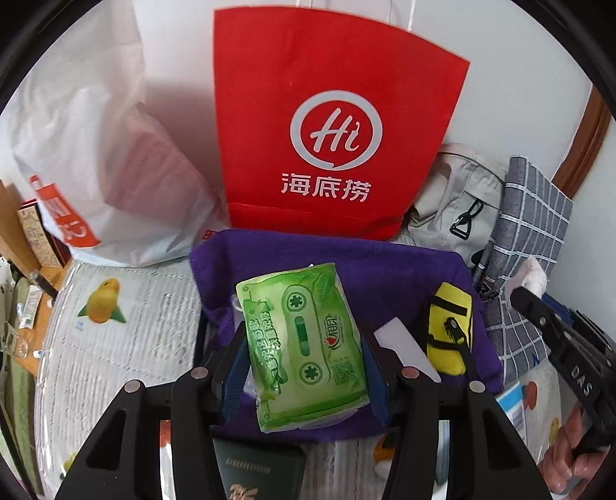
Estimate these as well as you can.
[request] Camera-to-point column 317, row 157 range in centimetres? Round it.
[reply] Approximately 21 cm.
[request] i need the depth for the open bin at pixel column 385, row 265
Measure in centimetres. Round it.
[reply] Approximately 29 cm.
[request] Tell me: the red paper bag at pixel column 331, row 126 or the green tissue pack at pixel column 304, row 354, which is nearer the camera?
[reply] The green tissue pack.
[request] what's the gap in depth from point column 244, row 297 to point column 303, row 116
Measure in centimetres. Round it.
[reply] Approximately 6 cm.
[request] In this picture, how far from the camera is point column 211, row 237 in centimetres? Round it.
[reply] Approximately 25 cm.
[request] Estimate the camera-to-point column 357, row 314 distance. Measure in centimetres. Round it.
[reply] Approximately 26 cm.
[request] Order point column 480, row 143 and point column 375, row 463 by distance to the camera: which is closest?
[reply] Point column 375, row 463.
